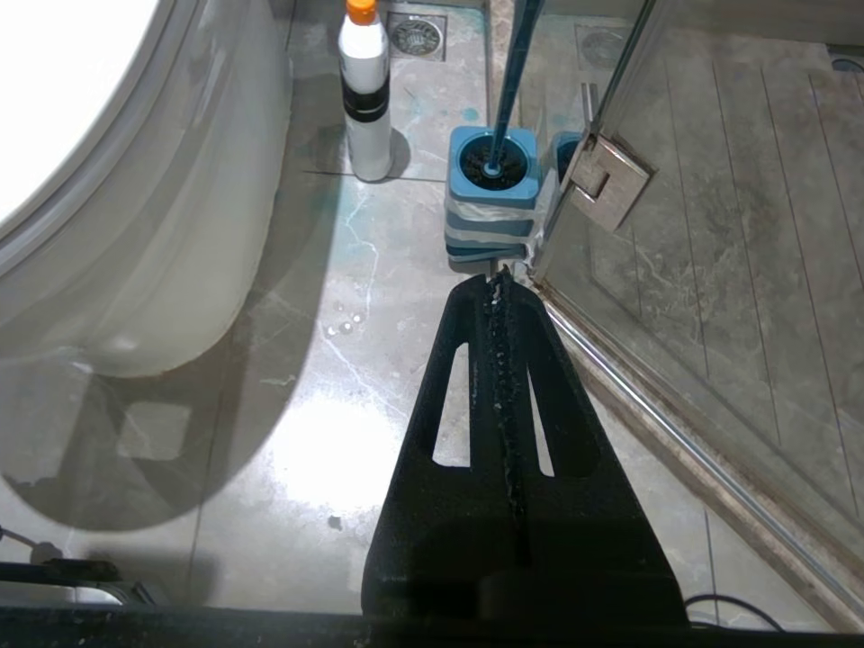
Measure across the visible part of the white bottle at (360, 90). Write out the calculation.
Real size ≈ 5.4 cm
Edges: (342, 91), (388, 89)
Apparent size = sqrt((388 - 342)^2 + (91 - 89)^2) = 46 px
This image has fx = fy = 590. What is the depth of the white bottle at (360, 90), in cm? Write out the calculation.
Depth = focal length * real size / apparent size = 590 * 5.4 / 46 = 69.3 cm
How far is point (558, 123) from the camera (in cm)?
55.0
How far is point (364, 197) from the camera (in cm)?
82.7
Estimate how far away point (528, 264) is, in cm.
72.1
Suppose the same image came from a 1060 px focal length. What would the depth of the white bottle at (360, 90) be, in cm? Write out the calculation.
Depth = focal length * real size / apparent size = 1060 * 5.4 / 46 = 124.4 cm
